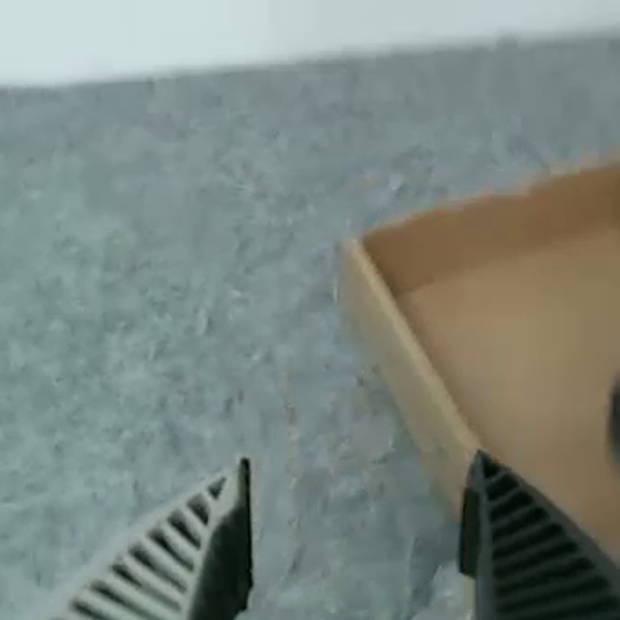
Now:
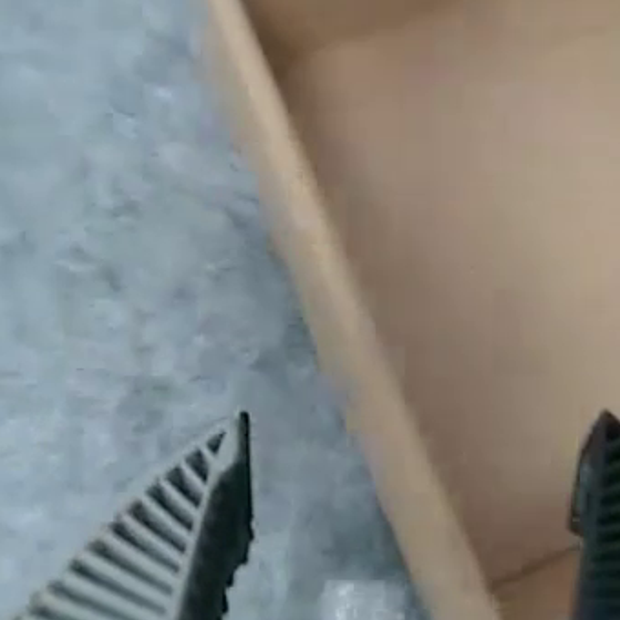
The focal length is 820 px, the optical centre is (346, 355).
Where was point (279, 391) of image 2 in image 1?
[396, 477]
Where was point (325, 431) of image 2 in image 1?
[426, 501]
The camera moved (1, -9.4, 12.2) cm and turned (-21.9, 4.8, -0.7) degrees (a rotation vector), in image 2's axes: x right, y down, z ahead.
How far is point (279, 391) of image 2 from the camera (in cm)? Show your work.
In image 1: (396, 477)
Lens distortion: small
Corrected for the turn = (396, 477) rotated by (21.9, -4.8, 0.7) degrees = (327, 159)
Disparity in y = 159 − 391 = -232 px
Pixels from centre = 159 − 355 = -196 px
Depth = (focal length × move down − pixels from centre × move ahead) ÷ disparity = (820 × (-9.4) − (-196) × 12.2) ÷ (-232) = (-7708 − (-2391.2)) ÷ (-232) = -5316.8 ÷ (-232) = 22.9 cm
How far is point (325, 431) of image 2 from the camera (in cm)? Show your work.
In image 1: (426, 501)
Lens distortion: small
Corrected for the turn = (426, 501) rotated by (21.9, -4.8, 0.7) degrees = (357, 184)
Disparity in y = 184 − 431 = -247 px
Pixels from centre = 184 − 355 = -171 px
Depth = (focal length × move down − pixels from centre × move ahead) ÷ disparity = (820 × (-9.4) − (-171) × 12.2) ÷ (-247) = (-7708 − (-2086.2)) ÷ (-247) = -5621.8 ÷ (-247) = 22.8 cm
